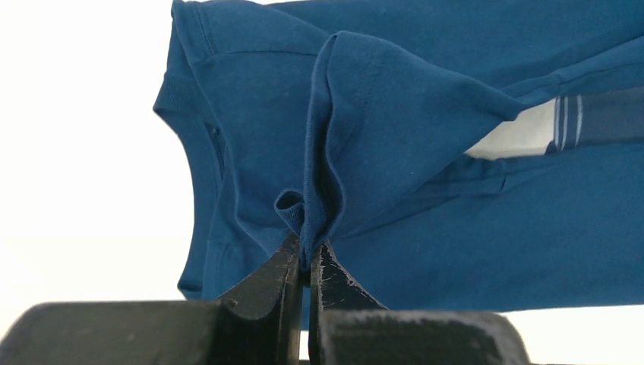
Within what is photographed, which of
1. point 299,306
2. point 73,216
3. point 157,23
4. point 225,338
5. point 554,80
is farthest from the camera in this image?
point 73,216

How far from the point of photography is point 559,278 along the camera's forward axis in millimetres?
217

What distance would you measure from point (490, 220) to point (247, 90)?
179 mm

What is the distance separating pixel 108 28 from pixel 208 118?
0.103 metres

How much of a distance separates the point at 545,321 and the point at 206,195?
0.266 metres

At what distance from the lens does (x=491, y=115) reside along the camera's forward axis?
0.180m

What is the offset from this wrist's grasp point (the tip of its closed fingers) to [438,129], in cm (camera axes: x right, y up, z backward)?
(6.5, 5.3, -1.9)

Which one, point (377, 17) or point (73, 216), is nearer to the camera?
point (377, 17)

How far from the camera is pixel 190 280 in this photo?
255 millimetres

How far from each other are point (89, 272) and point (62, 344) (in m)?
0.307

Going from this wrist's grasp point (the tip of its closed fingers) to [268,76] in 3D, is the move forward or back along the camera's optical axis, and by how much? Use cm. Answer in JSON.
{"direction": "forward", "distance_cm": 4.5}

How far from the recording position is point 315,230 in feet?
0.431

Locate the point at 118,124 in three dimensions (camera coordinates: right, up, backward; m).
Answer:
(-0.160, 0.047, -0.249)

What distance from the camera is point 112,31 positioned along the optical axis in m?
0.238

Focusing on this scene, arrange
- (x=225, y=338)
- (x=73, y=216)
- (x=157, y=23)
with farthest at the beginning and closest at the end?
1. (x=73, y=216)
2. (x=157, y=23)
3. (x=225, y=338)

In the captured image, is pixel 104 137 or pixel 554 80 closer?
pixel 554 80

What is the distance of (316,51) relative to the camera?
0.190 metres

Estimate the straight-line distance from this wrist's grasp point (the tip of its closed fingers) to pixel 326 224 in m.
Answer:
0.016

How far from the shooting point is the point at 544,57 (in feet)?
0.658

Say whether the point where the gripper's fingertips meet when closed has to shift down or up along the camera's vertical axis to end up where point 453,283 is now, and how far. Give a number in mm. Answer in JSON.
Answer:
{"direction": "down", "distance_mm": 44}

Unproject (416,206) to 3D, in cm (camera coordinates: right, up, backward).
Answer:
(6.0, -1.4, -22.0)

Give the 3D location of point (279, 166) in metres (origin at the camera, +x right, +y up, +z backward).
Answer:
(-0.029, 0.011, -0.201)

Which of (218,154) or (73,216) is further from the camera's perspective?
(73,216)

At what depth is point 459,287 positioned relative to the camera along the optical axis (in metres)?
0.226

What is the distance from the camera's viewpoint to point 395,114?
0.531ft

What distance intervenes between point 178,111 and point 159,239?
0.342 ft
